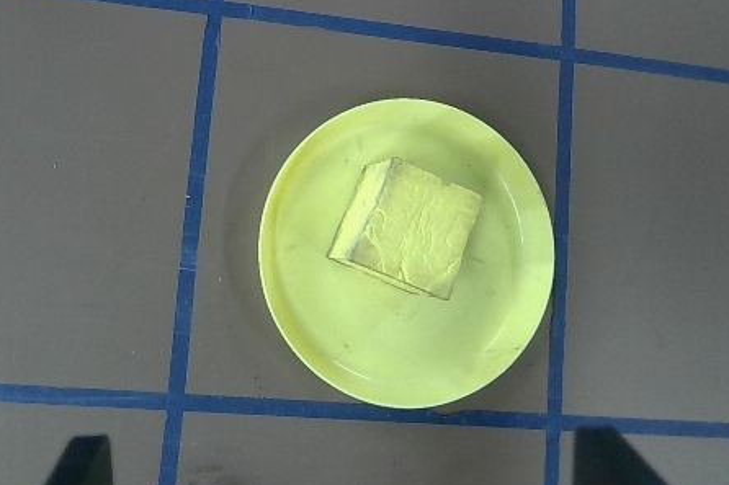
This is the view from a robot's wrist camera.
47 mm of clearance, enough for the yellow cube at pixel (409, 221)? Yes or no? no
